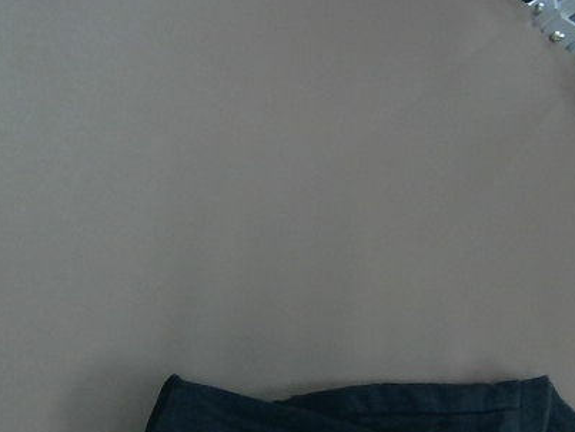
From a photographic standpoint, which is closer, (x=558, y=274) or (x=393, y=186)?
(x=393, y=186)

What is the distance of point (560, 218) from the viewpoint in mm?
424

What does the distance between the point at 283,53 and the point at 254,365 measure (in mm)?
175

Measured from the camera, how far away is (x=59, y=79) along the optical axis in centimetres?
29.6

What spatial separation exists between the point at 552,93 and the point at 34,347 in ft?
1.27

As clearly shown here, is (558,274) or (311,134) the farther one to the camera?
(558,274)

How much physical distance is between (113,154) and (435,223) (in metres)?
0.18

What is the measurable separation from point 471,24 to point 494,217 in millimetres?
150

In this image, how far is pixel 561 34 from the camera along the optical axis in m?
0.48

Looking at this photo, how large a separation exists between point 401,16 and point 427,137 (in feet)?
0.29

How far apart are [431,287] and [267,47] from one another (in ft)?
0.52

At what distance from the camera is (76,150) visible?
28.6 centimetres

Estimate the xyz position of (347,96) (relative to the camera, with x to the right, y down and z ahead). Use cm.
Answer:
(3.4, -6.9, 37.8)

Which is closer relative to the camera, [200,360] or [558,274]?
[200,360]

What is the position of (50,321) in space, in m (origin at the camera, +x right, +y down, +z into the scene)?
(-0.092, 0.041, 0.258)

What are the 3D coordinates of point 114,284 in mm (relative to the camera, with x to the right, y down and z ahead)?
(-71, 28, 273)

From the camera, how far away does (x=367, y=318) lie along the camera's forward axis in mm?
321

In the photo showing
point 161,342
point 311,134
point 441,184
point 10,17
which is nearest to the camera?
point 161,342

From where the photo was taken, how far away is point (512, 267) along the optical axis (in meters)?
0.38

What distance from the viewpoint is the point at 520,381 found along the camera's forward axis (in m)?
0.34

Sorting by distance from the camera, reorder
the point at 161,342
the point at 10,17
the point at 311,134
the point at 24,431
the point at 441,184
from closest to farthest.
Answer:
the point at 24,431
the point at 161,342
the point at 10,17
the point at 311,134
the point at 441,184

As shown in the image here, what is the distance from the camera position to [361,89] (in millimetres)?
386

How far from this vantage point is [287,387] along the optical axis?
0.29m
